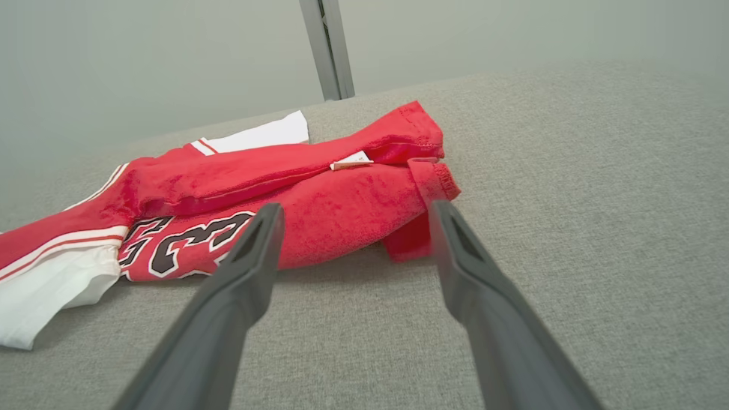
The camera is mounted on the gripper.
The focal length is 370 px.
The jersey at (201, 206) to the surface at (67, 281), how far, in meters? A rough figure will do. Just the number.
0.10
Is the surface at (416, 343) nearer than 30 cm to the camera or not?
yes
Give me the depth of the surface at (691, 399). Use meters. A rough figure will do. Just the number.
0.17
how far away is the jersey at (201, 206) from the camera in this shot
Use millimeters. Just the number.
278
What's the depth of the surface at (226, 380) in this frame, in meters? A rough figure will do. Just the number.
0.07
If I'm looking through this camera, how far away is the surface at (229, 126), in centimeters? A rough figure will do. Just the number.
48
